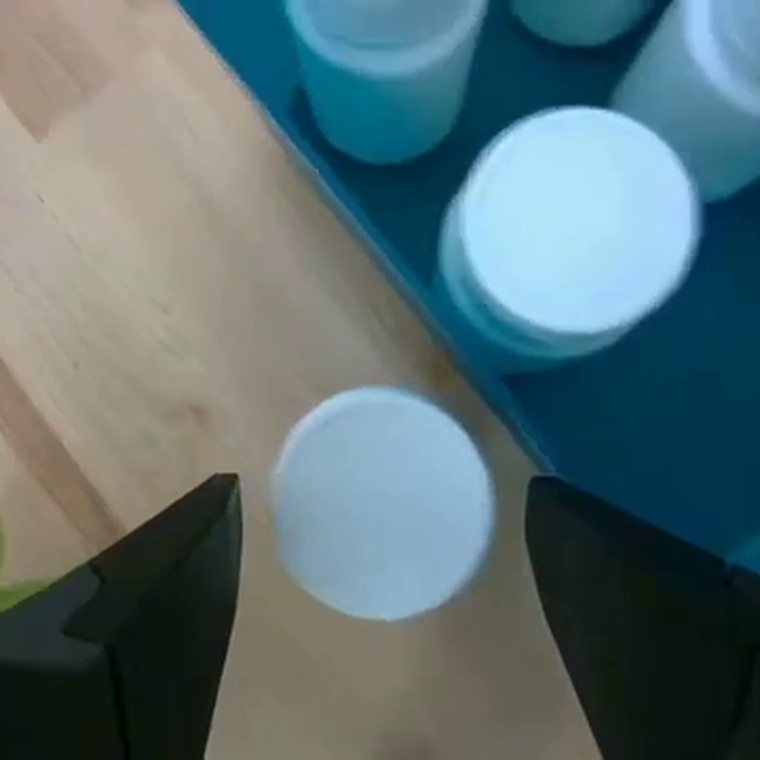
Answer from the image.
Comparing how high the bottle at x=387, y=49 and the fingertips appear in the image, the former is higher.
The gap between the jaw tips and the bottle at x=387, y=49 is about 0.081m.
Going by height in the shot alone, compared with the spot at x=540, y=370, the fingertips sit lower.
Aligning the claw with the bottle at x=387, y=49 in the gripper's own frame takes 0.001m right and 0.071m up.
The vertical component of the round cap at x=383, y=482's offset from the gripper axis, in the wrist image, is 0.007m up.
